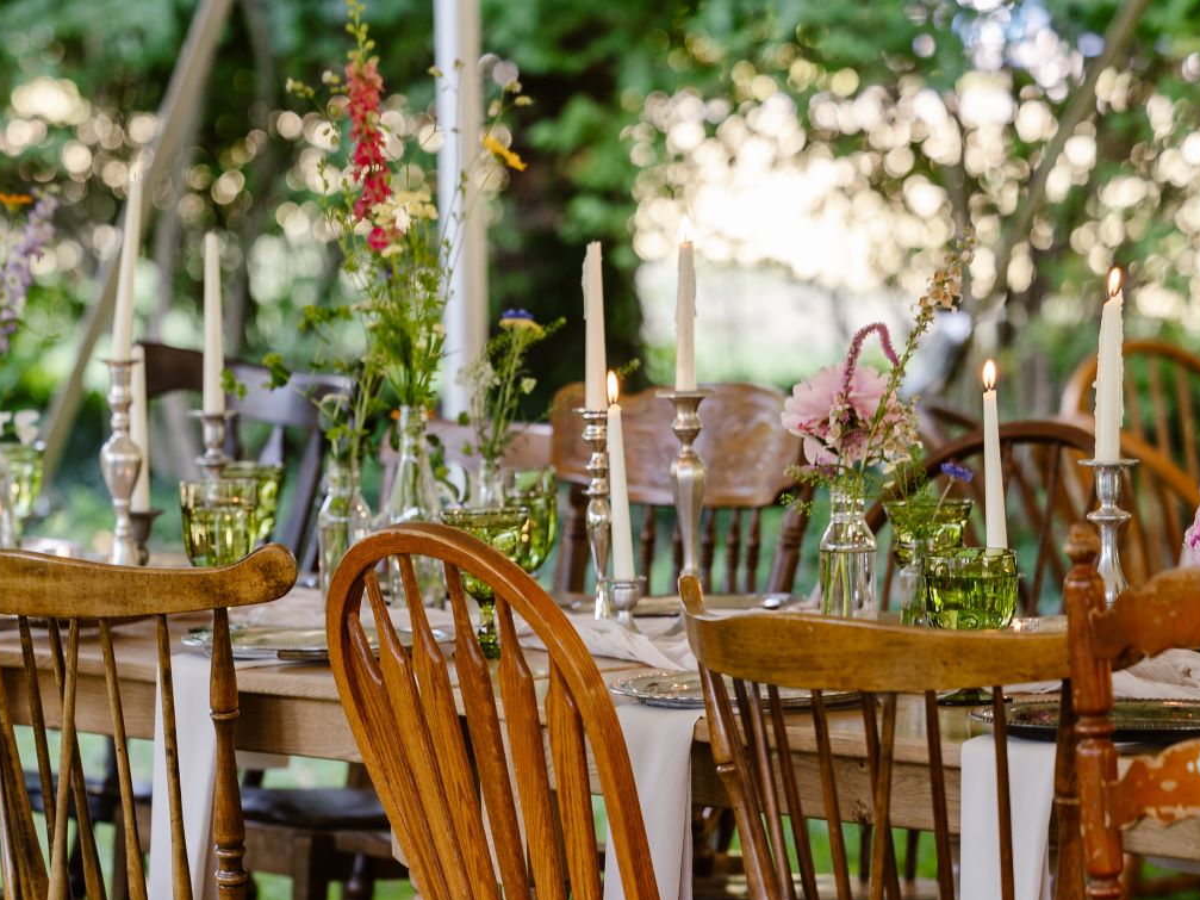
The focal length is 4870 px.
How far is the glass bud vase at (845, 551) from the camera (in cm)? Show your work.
Edge pixels: (849, 484), (849, 618)
True size ≈ 14.1 cm
Size in pixels = 618 - 484 = 134 px
Distance from the camera = focal length × true size / size in pixels = 4870 × 14.1 / 134 = 512.4 cm
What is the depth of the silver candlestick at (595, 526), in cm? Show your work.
Edge pixels: (594, 407), (603, 618)
True size ≈ 24.7 cm
Size in pixels = √((603 - 594)² + (618 - 407)²) = 211 px
Distance from the camera = focal length × true size / size in pixels = 4870 × 24.7 / 211 = 570.1 cm
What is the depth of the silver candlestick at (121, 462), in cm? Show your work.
Edge pixels: (121, 360), (121, 564)
True size ≈ 26.8 cm
Size in pixels = 564 - 360 = 204 px
Distance from the camera = focal length × true size / size in pixels = 4870 × 26.8 / 204 = 639.8 cm
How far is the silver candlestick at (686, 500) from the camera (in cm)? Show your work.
Edge pixels: (687, 387), (687, 579)
True size ≈ 21.5 cm
Size in pixels = 579 - 387 = 192 px
Distance from the camera = focal length × true size / size in pixels = 4870 × 21.5 / 192 = 545.3 cm
